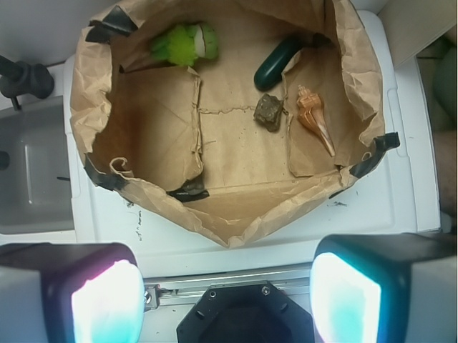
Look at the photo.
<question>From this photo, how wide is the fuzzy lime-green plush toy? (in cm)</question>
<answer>Looks like 4.1 cm.</answer>
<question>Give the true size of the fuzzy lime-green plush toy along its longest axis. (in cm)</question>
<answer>I'd guess 7.2 cm.</answer>
